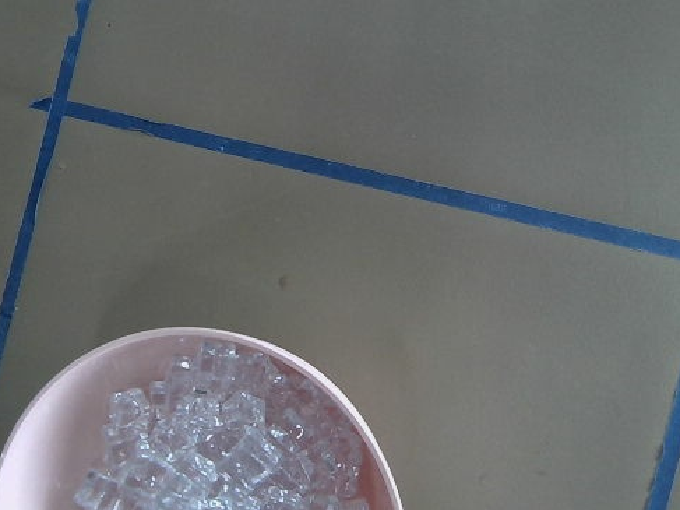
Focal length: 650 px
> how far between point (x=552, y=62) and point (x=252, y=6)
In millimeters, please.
About 183 mm.
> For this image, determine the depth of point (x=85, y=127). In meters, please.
About 0.406 m.
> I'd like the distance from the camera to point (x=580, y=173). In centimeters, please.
About 36.7 cm.
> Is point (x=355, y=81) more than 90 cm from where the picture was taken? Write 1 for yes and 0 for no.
0
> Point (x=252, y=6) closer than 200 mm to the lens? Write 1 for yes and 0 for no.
0
